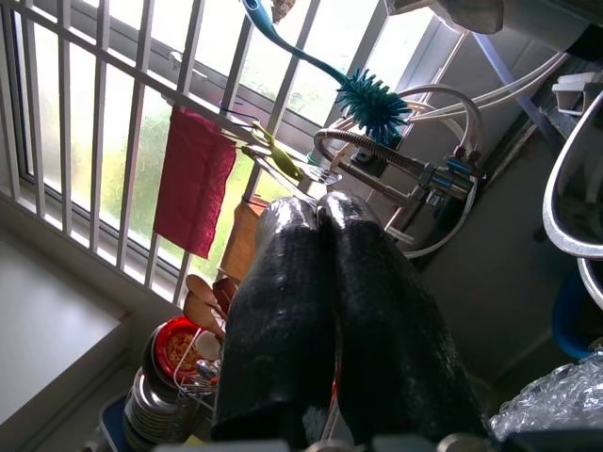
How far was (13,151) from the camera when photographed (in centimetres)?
111.4

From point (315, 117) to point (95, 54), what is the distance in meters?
0.482

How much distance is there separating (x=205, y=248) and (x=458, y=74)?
0.624 metres

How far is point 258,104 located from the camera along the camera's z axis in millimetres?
737

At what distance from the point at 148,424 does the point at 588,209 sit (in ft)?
3.361

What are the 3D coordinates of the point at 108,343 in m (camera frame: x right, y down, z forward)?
(-0.564, 0.355, 1.108)

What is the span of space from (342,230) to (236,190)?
0.746 m

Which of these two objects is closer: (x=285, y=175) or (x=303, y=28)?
(x=303, y=28)

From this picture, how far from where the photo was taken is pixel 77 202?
1119mm

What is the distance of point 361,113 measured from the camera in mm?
432

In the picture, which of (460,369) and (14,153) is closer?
(460,369)

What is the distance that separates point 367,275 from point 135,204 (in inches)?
41.24

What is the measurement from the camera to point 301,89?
0.693 metres

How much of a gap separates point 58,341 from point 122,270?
24.7 cm

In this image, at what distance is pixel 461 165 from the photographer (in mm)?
389

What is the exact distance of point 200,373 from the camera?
2.664 feet

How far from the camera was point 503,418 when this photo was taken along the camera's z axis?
0.167m

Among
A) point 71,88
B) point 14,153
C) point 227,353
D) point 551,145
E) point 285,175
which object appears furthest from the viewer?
point 14,153

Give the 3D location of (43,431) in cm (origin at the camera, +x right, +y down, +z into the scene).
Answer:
(-70.2, 57.3, 103.3)

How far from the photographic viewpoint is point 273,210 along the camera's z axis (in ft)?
0.271

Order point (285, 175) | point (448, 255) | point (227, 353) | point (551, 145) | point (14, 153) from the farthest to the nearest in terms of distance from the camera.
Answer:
point (14, 153), point (285, 175), point (448, 255), point (551, 145), point (227, 353)

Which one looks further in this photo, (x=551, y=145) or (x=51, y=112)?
(x=51, y=112)

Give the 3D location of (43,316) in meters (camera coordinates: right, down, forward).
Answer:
(-0.723, 0.265, 1.058)
